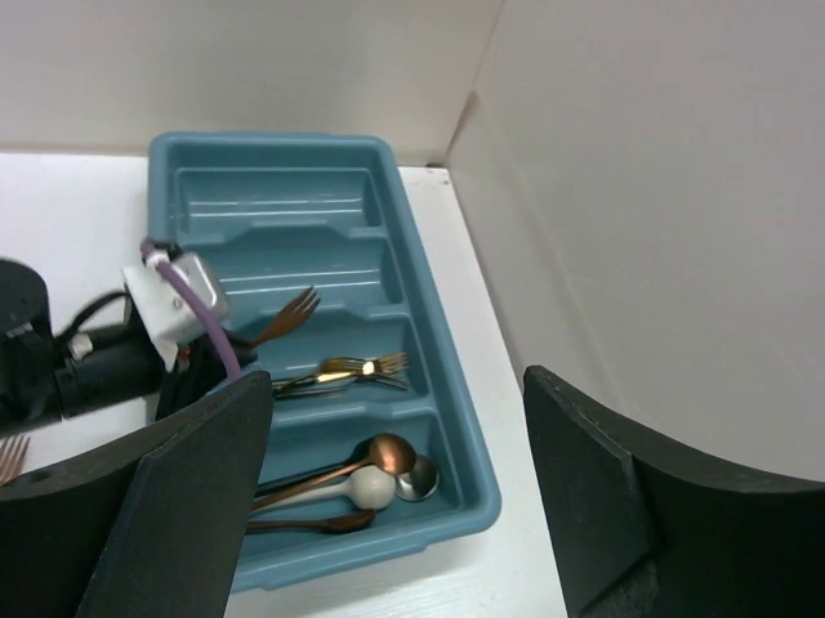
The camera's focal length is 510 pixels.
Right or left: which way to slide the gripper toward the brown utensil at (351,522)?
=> Left
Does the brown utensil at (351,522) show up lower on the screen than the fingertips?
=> Yes
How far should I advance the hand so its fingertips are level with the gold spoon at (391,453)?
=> ~14.1 centimeters
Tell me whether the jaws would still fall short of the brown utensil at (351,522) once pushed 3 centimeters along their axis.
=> Yes
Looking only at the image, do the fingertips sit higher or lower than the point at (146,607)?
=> Higher
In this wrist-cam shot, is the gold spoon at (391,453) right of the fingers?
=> No
